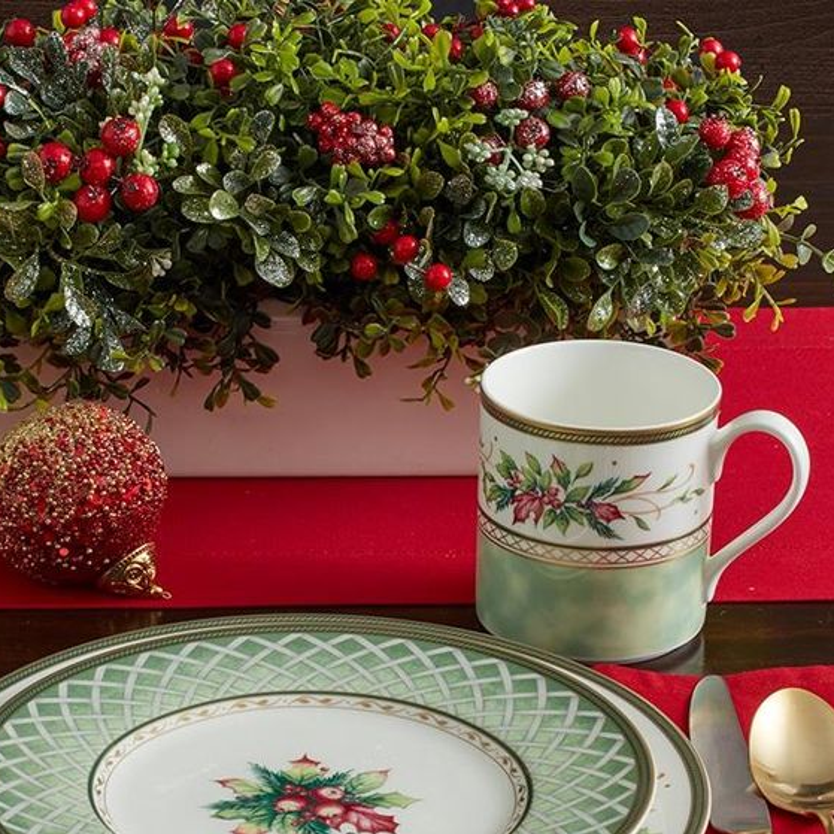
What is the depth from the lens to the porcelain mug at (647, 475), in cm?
133.5
